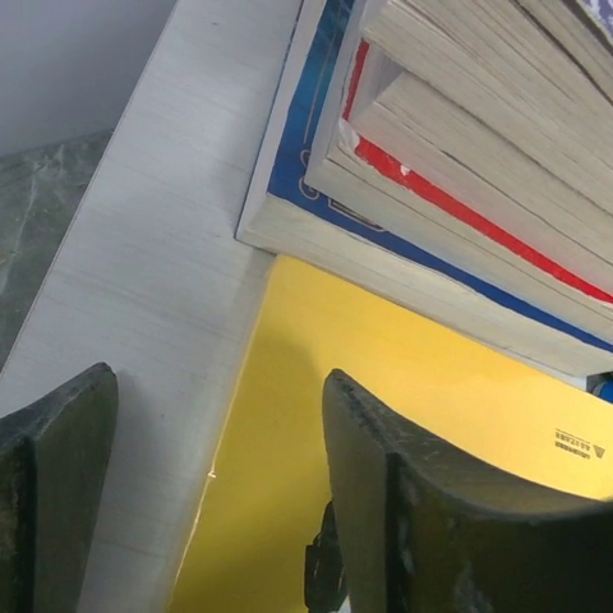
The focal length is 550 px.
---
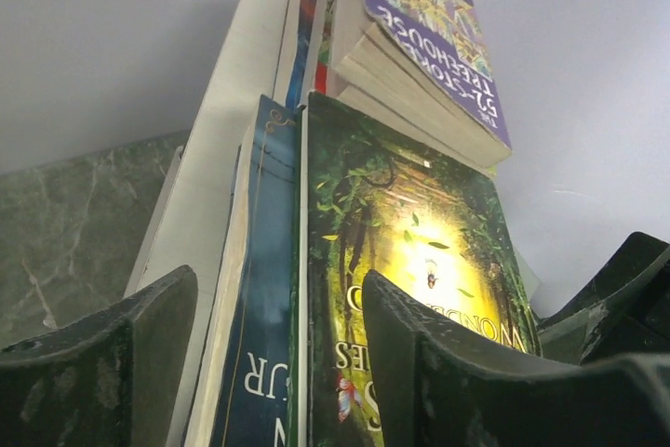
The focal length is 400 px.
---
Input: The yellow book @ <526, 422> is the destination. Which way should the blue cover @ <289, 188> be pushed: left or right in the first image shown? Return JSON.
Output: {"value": "right"}
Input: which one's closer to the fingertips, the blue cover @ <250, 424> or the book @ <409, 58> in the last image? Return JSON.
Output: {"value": "blue cover"}
